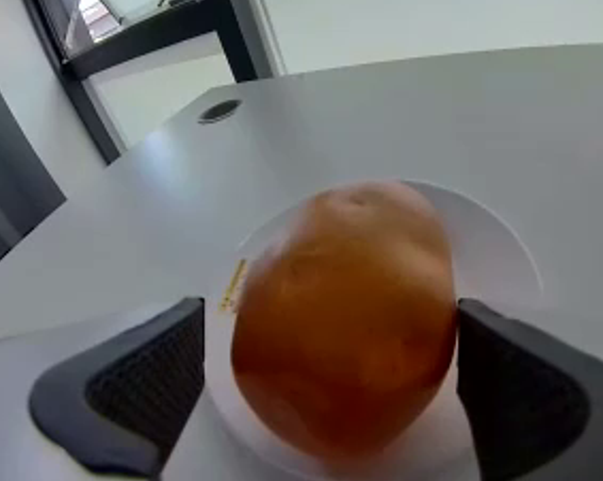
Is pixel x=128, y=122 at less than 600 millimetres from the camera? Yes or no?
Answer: no
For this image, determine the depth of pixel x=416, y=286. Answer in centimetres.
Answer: 7.7 centimetres
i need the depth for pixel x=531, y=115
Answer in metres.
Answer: 0.208 metres
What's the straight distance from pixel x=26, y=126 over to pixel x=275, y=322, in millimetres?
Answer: 1442 millimetres
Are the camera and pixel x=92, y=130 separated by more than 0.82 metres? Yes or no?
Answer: yes
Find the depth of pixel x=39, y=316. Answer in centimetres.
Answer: 22.9 centimetres
